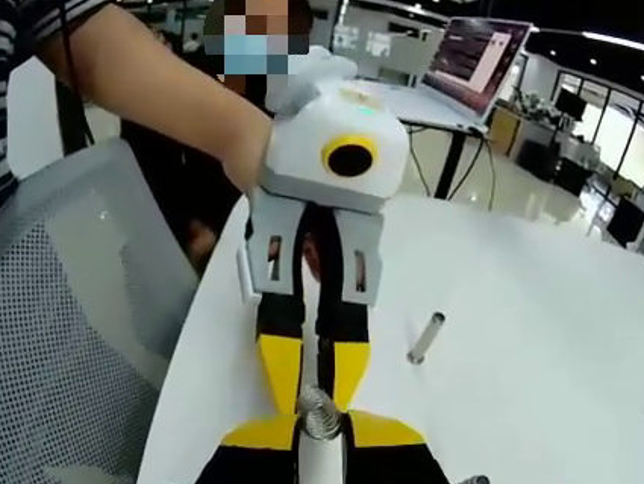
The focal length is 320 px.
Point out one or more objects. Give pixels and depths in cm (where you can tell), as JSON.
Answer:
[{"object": "spring", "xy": [320, 411], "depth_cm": 11.8}, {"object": "mesh chair", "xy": [43, 370]}]

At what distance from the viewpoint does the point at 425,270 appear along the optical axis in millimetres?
393

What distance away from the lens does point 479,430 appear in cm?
21.6

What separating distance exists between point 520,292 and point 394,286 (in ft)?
0.661

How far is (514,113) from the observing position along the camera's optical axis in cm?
402.8

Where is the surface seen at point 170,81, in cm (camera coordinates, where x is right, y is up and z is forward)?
(-11.7, 13.0, 21.1)

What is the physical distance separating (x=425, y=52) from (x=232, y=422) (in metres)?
5.844

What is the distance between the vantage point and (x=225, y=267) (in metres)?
0.346

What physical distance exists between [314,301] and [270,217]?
6.53 inches

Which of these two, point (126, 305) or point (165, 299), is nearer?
point (126, 305)

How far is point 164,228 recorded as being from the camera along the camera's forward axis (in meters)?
0.291

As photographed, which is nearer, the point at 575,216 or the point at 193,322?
the point at 193,322

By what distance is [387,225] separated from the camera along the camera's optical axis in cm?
47.2

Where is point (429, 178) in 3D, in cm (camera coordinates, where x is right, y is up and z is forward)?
(90.1, 54.9, 256.7)

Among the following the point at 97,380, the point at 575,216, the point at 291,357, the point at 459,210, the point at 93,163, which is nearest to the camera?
the point at 291,357

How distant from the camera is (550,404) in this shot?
9.36 inches

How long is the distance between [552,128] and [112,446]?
214.17 inches

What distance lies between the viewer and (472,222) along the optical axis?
1.766ft
